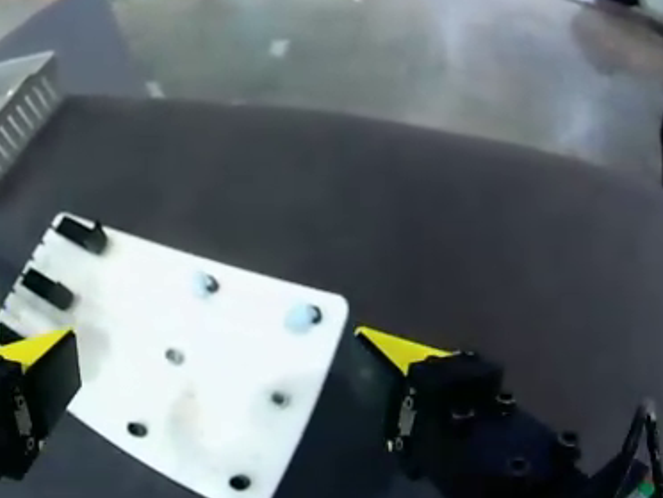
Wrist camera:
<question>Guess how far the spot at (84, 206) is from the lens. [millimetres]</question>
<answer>323 mm.</answer>
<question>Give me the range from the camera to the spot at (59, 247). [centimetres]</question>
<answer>29.2 cm.</answer>
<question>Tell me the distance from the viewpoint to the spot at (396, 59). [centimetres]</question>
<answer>153.9 cm.</answer>
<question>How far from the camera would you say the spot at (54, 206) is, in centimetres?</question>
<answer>32.6 cm.</answer>
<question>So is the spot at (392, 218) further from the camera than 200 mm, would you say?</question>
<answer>Yes.</answer>
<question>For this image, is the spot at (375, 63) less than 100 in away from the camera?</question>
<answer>Yes.</answer>
